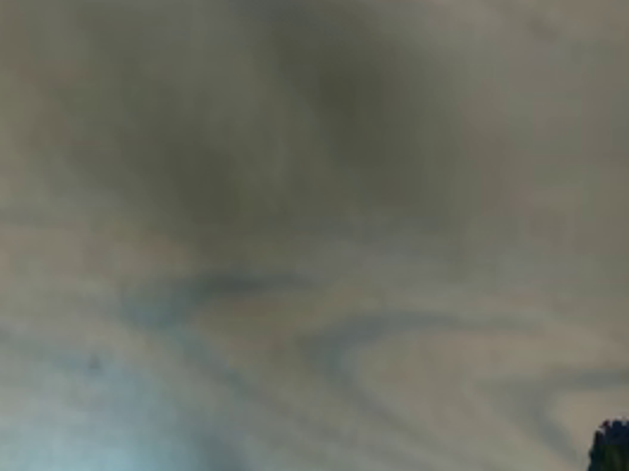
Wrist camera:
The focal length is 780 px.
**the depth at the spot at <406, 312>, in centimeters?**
42.5 cm

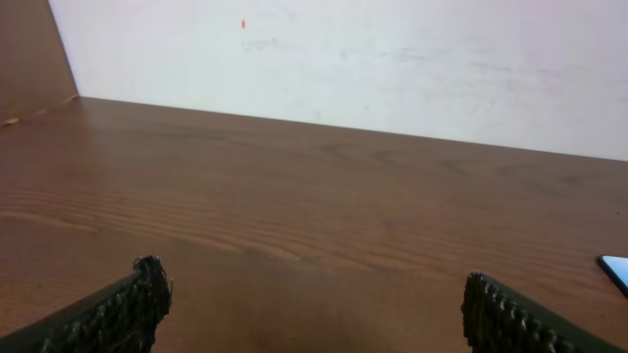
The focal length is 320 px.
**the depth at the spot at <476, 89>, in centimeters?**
54.4 cm

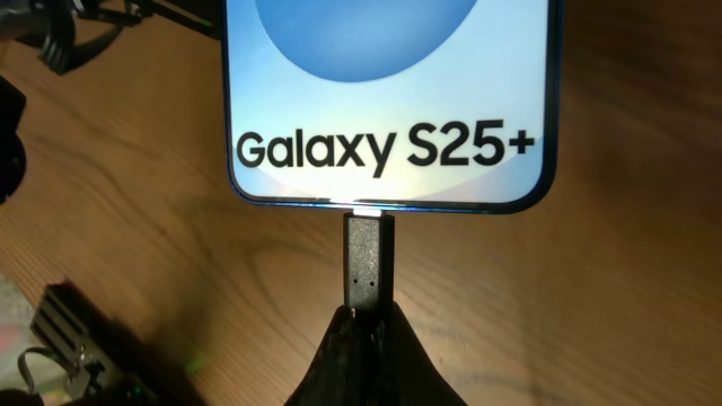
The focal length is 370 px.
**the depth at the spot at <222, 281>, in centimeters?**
36.1 cm

